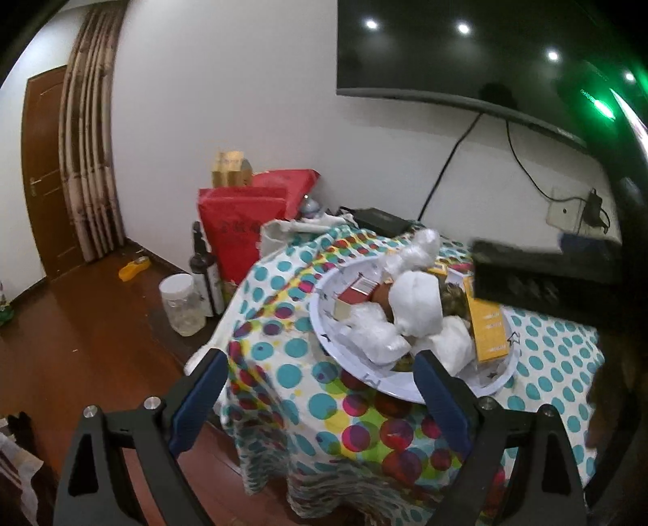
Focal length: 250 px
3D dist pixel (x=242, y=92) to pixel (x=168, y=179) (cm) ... 69.8
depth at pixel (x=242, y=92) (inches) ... 24.4
